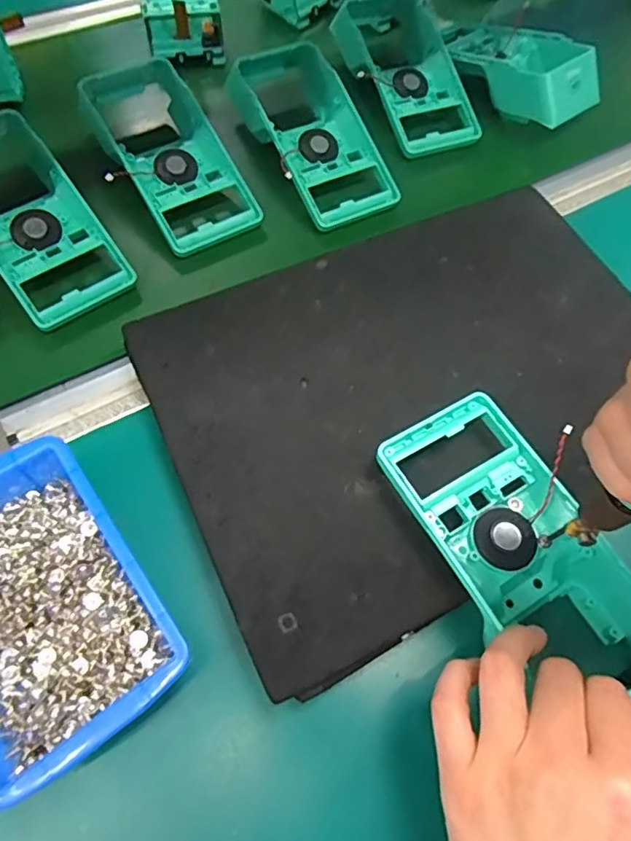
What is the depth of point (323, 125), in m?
0.446
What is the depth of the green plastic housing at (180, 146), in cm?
45.6
